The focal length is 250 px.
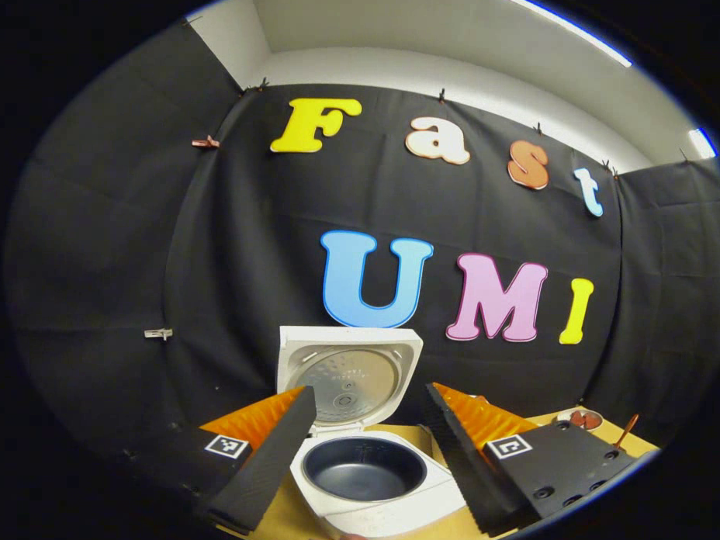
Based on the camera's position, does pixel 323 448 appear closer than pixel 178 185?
Yes

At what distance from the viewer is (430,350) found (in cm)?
68.3

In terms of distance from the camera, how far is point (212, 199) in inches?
27.35

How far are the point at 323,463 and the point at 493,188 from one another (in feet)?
3.219

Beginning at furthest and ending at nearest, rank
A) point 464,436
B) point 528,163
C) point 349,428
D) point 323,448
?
point 528,163 → point 349,428 → point 323,448 → point 464,436

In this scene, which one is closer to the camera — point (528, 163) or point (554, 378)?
point (554, 378)

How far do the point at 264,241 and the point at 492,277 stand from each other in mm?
702

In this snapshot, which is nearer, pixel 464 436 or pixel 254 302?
pixel 464 436

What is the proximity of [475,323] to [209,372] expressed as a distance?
87.2 cm

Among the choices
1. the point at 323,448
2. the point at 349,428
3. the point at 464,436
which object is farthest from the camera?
the point at 349,428

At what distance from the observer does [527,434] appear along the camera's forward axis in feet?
0.187

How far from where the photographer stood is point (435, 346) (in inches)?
26.95

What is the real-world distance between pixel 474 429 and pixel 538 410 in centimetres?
90.6

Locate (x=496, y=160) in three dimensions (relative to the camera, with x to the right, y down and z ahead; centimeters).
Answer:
(50.2, -47.1, 73.9)

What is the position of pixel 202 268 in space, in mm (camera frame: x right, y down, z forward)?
(-499, -9, 675)

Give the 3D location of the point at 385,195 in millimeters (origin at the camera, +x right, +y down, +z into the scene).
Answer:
(77, -255, 717)

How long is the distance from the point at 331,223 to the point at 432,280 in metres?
0.348

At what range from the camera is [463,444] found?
68 mm

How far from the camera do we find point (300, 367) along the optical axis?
1.035 feet

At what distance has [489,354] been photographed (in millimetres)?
662

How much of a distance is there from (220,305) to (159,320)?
0.749ft

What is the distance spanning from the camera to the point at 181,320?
633mm

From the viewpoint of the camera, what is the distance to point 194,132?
588 millimetres
